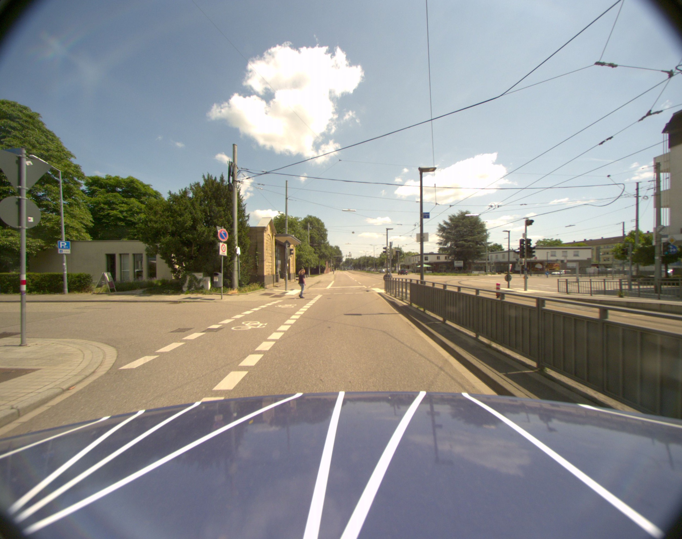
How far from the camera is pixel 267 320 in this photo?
7.52 meters

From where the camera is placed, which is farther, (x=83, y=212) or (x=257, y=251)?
(x=83, y=212)

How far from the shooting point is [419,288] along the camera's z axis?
7.68 metres

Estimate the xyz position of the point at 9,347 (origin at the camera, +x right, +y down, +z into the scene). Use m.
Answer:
(-6.90, 1.55, 4.96)

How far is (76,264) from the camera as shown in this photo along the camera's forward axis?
704 inches

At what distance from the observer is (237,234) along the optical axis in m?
15.0

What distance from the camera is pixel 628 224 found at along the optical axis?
35.1 meters

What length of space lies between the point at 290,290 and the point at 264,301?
21.1ft

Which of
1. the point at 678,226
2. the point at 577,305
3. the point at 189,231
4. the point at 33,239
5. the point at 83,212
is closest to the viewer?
the point at 577,305

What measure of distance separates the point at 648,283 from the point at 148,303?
102 ft

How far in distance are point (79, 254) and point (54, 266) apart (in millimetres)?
2158

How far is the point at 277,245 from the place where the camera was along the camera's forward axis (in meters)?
21.1

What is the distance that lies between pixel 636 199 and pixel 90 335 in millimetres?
50000

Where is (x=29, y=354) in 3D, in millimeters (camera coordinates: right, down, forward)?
(-5895, 1559, 4518)

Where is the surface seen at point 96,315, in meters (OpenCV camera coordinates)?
(-8.38, 1.46, 8.17)

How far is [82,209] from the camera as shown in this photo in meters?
19.6

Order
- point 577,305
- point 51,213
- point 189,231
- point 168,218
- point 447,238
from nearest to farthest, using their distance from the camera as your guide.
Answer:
point 577,305 < point 168,218 < point 189,231 < point 51,213 < point 447,238

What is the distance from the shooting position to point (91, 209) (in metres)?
24.8

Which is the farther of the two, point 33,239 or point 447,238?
point 447,238

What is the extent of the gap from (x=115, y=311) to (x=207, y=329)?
18.3 ft

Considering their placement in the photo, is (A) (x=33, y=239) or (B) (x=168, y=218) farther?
(A) (x=33, y=239)

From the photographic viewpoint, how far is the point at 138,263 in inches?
850

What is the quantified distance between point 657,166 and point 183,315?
27947 millimetres
